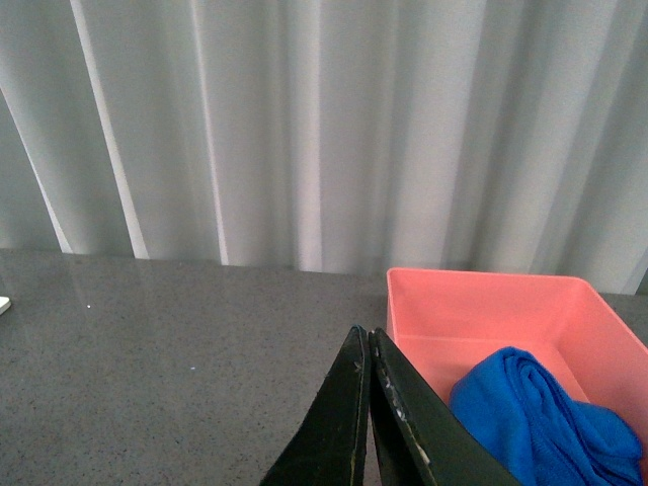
Could you estimate how far the blue towel at (542, 420) is from the camera?
(A) 32.9 cm
(B) 15.4 cm
A
Could you estimate how far the salmon-pink bin at (476, 309) is from the camera?
(A) 249.5 cm
(B) 113.4 cm
(C) 51.6 cm
(D) 23.4 cm
C
Could you estimate how far the dark speckled desktop at (182, 334) is from the camera?
(A) 101.5 cm
(B) 54.2 cm
(C) 190.0 cm
B
Could you estimate how far point (336, 90) is from the camera?
(A) 262.7 cm
(B) 119.5 cm
(C) 54.3 cm
(D) 24.7 cm
C
